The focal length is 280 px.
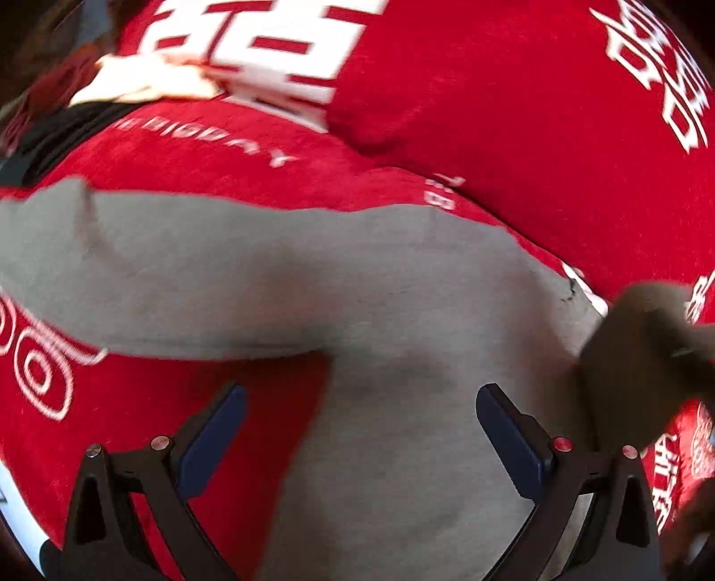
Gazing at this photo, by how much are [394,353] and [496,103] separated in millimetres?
260

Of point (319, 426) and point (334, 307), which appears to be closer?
point (319, 426)

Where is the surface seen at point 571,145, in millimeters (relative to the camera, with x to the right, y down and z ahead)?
(225, -168, 190)

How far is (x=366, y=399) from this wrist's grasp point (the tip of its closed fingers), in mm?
21

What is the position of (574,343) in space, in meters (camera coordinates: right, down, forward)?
(0.226, 0.042, 0.223)

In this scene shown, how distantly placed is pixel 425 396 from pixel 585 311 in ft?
0.906

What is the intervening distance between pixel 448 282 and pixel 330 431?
13.2 cm

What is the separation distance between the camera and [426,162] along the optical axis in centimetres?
27.8

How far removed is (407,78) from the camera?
0.209m

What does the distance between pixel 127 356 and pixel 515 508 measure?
24.4 cm

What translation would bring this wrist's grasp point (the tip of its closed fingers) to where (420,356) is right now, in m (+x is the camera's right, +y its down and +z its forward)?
(0.037, -0.003, 0.030)

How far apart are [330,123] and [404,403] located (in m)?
0.306

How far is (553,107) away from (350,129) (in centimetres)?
23.3

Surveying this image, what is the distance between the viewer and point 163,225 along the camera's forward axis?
0.145 m

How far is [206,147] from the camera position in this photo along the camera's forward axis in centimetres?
19.0

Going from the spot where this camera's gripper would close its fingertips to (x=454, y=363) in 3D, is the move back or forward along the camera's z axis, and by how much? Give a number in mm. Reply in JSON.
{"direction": "forward", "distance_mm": 33}

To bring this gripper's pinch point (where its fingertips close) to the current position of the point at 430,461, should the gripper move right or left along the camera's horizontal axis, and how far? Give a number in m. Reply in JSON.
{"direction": "right", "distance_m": 0.038}

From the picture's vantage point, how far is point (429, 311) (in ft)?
0.583

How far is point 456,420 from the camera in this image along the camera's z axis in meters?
0.144

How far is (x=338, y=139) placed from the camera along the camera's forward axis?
302 millimetres

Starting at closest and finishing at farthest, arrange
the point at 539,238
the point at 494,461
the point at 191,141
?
1. the point at 494,461
2. the point at 191,141
3. the point at 539,238

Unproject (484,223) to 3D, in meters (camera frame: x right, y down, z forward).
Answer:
(0.149, -0.094, 0.293)

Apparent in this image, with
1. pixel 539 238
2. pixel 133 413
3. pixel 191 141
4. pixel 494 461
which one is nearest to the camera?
pixel 133 413

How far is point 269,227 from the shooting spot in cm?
18.1

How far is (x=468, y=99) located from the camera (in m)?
0.205

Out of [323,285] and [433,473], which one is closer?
[433,473]
